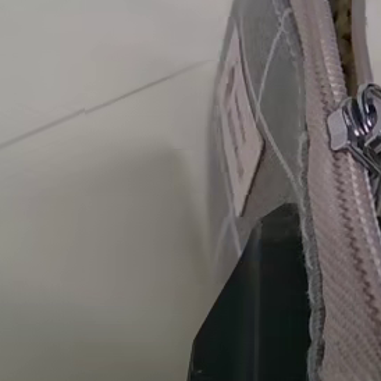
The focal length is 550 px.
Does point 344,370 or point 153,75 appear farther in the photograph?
point 153,75

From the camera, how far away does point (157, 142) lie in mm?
269

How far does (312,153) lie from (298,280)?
0.017m

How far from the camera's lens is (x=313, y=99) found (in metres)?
0.078

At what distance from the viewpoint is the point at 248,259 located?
72mm

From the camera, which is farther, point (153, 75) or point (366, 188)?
point (153, 75)

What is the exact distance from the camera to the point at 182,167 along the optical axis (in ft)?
0.832

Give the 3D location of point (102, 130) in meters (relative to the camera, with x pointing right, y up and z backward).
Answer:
(-0.043, 0.030, -0.275)

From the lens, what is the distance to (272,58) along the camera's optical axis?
0.105 metres

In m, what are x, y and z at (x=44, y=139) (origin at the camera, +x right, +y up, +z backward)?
(-0.067, 0.024, -0.266)

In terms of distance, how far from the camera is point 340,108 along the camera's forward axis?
0.241 ft

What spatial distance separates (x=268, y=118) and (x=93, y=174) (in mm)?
150

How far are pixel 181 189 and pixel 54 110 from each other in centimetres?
8.8

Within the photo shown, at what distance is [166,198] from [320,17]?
0.153 m

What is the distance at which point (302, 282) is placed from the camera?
6.5 centimetres

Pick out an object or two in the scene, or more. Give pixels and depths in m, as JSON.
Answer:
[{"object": "metal zipper slider", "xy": [369, 124], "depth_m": 0.070}]

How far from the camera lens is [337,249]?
0.062 meters
